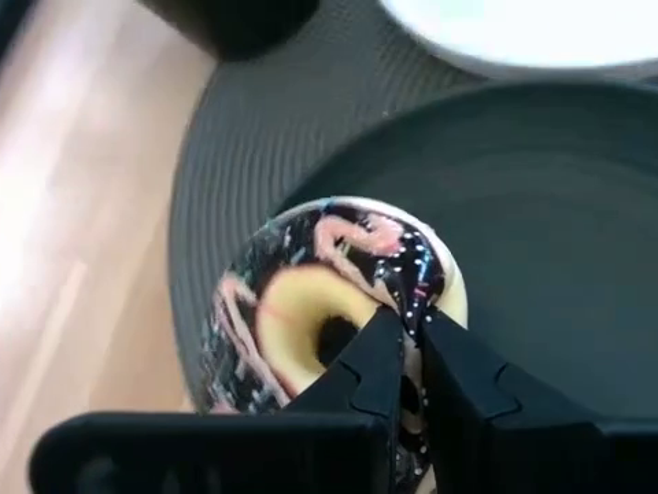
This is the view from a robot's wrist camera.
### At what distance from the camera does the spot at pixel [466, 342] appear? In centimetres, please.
8.2 centimetres

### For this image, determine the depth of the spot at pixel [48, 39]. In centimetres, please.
29.3 centimetres

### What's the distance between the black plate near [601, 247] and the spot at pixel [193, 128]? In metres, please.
0.184 metres

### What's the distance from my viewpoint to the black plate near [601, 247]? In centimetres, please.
13.1 centimetres

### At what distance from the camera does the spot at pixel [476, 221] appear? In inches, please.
5.8 inches

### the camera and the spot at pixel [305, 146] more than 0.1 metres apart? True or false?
True

